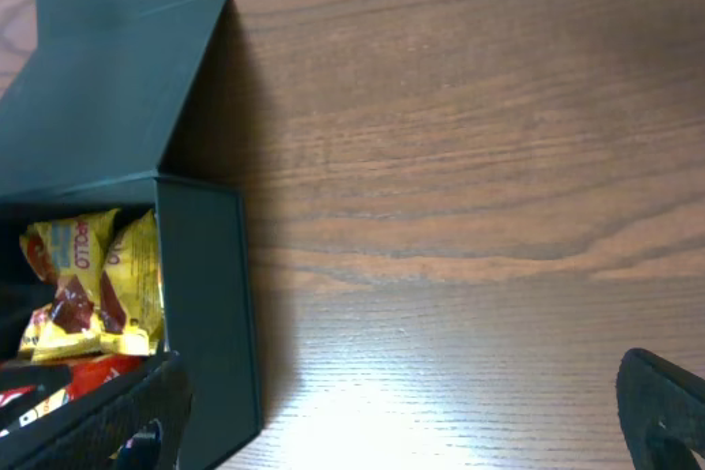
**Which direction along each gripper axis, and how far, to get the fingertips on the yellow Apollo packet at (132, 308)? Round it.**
Move 19 centimetres to the left, 11 centimetres down and 18 centimetres forward.

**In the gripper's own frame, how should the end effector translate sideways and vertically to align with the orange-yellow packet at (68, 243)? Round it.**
In the end effector's frame, pointing the fingers straight at the orange-yellow packet at (68, 243) calls for a shift of 24 centimetres to the left and 7 centimetres down.

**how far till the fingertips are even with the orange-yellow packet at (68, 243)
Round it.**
Estimated 21 centimetres.

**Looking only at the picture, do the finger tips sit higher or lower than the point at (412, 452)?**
In the picture, the finger tips appear higher than the point at (412, 452).

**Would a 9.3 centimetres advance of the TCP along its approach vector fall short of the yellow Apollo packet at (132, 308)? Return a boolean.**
True

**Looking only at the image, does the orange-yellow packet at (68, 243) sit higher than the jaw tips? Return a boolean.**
True.

